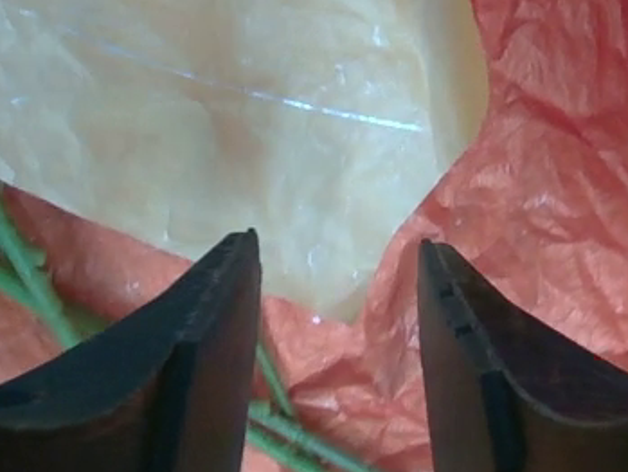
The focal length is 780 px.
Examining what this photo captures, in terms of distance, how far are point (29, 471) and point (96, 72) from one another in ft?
0.439

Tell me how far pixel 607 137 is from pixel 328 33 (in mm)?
90

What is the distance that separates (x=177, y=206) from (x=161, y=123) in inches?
0.80

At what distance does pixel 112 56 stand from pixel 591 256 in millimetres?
143

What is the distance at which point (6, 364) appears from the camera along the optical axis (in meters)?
0.195

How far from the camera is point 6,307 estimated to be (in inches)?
7.49

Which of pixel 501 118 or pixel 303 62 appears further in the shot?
pixel 501 118

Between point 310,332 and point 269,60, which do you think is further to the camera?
point 310,332

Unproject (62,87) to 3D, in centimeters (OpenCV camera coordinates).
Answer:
(-5.4, -3.2, 16.8)

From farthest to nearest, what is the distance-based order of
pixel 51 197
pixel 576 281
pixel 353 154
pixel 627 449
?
pixel 576 281
pixel 353 154
pixel 51 197
pixel 627 449

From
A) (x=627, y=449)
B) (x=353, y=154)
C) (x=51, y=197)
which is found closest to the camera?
(x=627, y=449)

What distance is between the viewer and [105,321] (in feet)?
0.640

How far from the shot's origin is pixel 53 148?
0.561ft

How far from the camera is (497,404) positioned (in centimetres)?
7.6

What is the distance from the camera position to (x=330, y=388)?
218 mm

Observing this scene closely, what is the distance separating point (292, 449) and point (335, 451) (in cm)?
1.3

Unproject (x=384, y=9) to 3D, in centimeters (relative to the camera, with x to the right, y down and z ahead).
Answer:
(1.7, -5.5, 18.3)

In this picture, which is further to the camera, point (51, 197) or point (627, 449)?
point (51, 197)

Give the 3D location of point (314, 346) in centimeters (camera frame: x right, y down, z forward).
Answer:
(0.0, 2.9, 21.4)

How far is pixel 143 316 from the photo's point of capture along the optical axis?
0.106 m

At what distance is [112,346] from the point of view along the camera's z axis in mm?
95

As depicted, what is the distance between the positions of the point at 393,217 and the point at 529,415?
0.464ft

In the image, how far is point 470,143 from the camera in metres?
0.207
